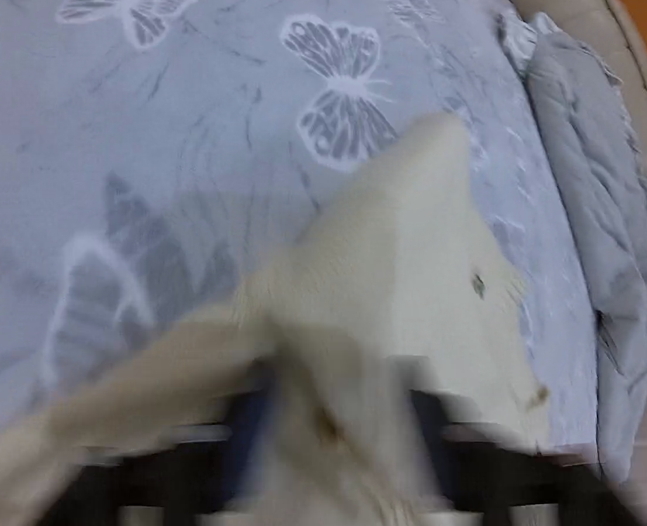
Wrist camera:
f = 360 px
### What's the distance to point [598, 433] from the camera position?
718 mm from the camera.

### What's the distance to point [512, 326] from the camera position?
299 mm from the camera.

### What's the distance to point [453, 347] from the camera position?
222 mm from the camera.

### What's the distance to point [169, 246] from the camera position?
128 mm from the camera.

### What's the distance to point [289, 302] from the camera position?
138 mm from the camera.

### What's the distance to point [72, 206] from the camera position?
104 mm from the camera.

